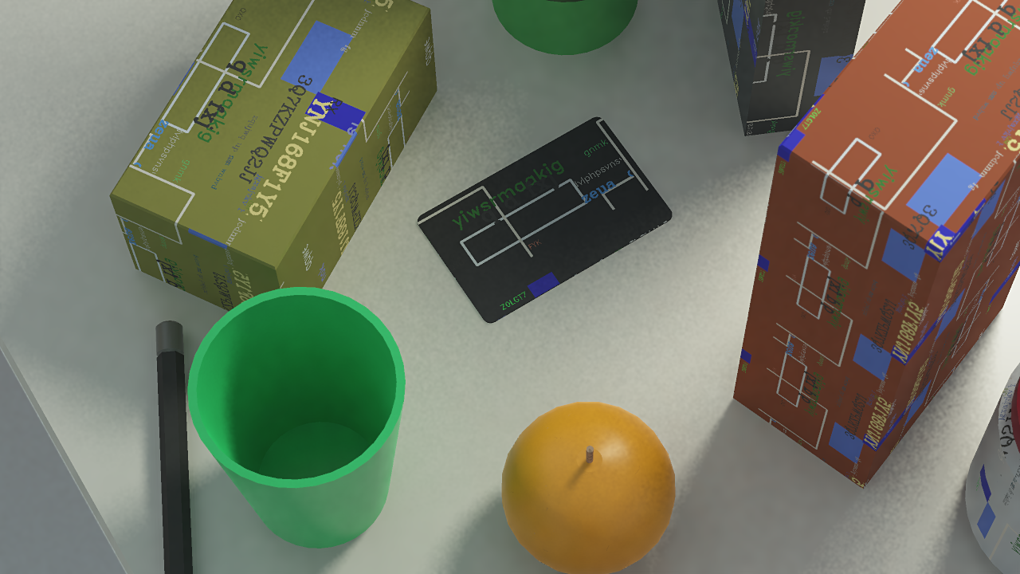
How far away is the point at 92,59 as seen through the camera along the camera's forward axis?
3.167 feet

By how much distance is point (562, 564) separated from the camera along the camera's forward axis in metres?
0.838

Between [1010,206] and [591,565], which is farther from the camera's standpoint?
[591,565]

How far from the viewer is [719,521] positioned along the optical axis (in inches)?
34.56

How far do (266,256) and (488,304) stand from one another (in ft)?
0.329

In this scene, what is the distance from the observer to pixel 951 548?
872 mm

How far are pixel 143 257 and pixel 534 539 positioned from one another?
0.629 feet

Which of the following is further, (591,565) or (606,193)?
(606,193)

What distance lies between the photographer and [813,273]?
770mm

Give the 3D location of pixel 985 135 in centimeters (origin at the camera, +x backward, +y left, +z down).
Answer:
(-72.0, -14.3, -4.5)

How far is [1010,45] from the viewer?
2.404 feet

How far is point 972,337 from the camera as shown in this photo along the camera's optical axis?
2.911 ft

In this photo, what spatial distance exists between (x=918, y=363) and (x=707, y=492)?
0.115 meters

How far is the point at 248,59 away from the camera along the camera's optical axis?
891 millimetres

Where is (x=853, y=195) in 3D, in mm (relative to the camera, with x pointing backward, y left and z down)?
(-712, -102, -27)

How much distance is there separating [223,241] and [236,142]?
0.041 m

